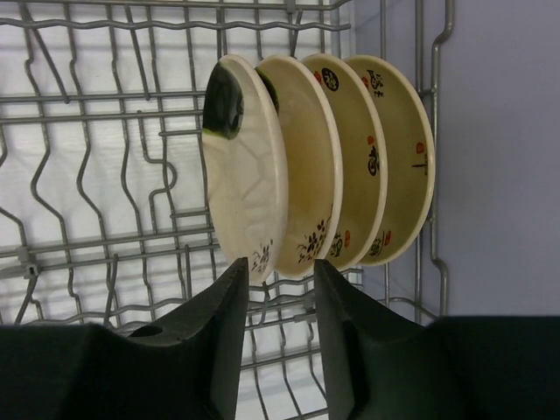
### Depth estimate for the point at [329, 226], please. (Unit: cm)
I'd estimate 19 centimetres.

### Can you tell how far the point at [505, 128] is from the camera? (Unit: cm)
The depth is 21 centimetres.

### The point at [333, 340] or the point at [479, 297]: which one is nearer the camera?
The closer one is the point at [333, 340].

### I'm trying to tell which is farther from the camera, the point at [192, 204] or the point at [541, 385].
The point at [192, 204] is the farther one.

